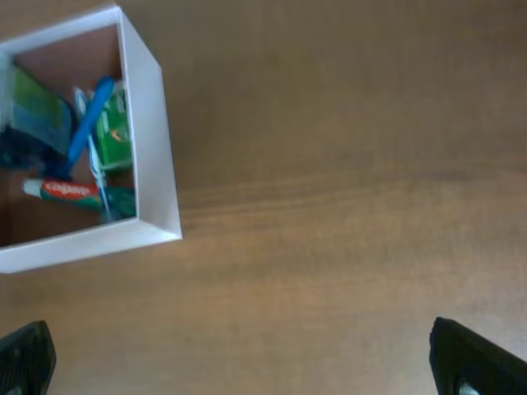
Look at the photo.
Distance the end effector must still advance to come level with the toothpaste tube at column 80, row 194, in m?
About 0.263 m along the axis.
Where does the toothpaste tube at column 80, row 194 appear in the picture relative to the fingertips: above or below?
In the picture, the toothpaste tube at column 80, row 194 is above the fingertips.
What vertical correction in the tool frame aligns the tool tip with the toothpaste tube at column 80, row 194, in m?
Shift 0.070 m down.
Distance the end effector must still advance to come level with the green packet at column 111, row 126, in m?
About 0.290 m along the axis.
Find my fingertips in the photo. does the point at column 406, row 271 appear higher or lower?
In the photo, the point at column 406, row 271 appears higher than the fingertips.
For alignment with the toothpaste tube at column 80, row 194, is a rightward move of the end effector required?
No.
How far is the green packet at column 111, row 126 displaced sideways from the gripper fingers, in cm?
Close to 11.9 cm left.
